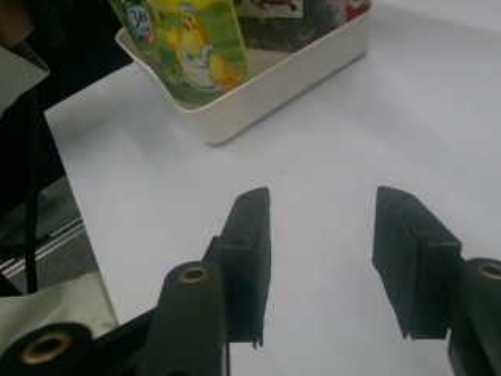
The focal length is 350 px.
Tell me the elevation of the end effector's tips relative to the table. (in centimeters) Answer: I'd estimate 11.9 cm.
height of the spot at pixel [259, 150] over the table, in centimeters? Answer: It's 0.0 cm up.
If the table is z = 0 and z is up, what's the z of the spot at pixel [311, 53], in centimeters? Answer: Its height is 4.1 cm.
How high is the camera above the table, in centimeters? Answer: The camera is at 21.1 cm.
